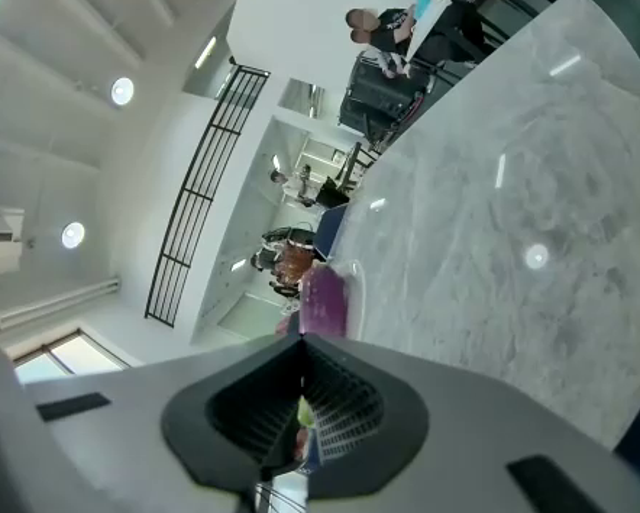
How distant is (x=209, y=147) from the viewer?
4.169 m

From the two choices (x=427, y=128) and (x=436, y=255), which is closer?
(x=436, y=255)

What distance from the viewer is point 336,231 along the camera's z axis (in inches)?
55.07

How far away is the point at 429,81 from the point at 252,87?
3856mm

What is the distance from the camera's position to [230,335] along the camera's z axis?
5767 mm

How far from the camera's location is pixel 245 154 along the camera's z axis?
4109 mm

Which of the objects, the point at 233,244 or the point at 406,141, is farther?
the point at 233,244

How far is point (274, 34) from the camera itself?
104.71 inches

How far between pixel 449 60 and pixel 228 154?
446.9 cm

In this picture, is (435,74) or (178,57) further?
(178,57)

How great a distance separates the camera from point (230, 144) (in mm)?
4240

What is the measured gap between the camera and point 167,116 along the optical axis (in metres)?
3.865

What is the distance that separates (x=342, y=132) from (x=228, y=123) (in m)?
2.588

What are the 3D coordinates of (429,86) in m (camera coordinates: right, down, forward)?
(1.519, -2.232, 2.279)

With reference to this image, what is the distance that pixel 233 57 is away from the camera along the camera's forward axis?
11.630 ft

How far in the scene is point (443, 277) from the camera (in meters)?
0.274

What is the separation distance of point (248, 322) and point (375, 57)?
765.3 cm

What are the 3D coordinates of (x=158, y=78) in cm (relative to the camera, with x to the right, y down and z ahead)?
(-402.7, -434.8, 358.8)

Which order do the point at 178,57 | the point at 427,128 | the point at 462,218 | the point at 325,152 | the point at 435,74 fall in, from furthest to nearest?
the point at 325,152, the point at 178,57, the point at 435,74, the point at 427,128, the point at 462,218

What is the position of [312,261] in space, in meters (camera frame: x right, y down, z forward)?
(-0.040, 0.026, 1.119)

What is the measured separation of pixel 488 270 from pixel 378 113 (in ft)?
12.858

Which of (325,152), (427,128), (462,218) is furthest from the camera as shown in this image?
(325,152)

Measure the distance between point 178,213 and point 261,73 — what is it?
3829mm
